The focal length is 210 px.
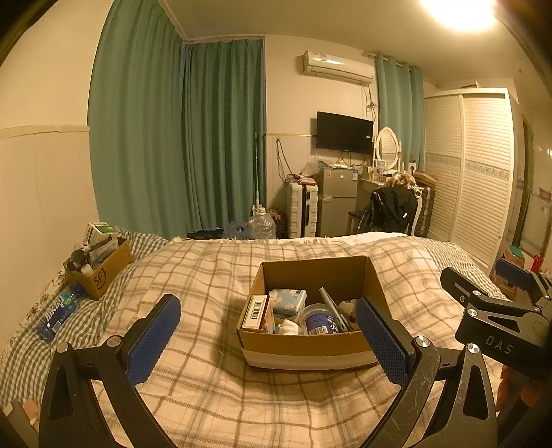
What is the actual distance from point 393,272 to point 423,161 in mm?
2870

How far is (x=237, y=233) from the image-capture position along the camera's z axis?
6.579 ft

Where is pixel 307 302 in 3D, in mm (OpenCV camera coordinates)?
(86, 146, 443)

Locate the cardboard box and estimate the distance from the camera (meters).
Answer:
[304,351], 0.255 meters

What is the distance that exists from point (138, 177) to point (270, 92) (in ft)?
5.724

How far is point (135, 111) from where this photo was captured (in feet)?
3.302

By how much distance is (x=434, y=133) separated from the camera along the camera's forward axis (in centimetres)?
196.8

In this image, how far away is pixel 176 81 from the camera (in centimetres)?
165.3

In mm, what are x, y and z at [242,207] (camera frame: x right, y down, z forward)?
(-308, -331, 2484)

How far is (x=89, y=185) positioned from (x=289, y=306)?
0.914m

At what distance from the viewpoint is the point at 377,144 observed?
7.182ft

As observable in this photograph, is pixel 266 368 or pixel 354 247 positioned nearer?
pixel 266 368

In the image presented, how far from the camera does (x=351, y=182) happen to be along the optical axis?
2057 mm

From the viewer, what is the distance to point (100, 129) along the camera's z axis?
70.2 cm

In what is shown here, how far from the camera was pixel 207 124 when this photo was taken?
6.881 ft

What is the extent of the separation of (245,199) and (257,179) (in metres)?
0.267

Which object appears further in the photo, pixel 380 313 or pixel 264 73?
pixel 264 73

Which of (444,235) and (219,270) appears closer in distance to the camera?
(219,270)
